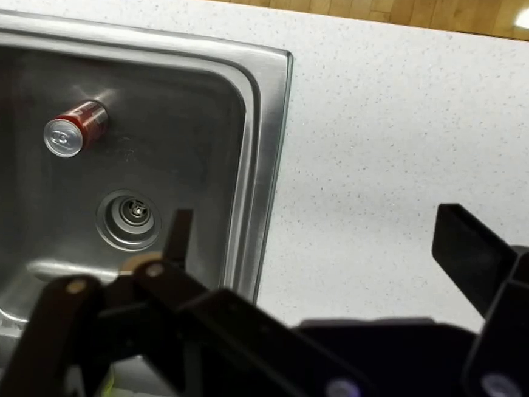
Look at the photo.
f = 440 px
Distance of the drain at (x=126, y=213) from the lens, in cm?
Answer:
78.2 cm
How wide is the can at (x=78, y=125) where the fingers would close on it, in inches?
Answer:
2.1 in
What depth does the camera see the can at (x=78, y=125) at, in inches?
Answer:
23.4 in
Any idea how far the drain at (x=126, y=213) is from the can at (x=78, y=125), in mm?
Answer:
232 mm
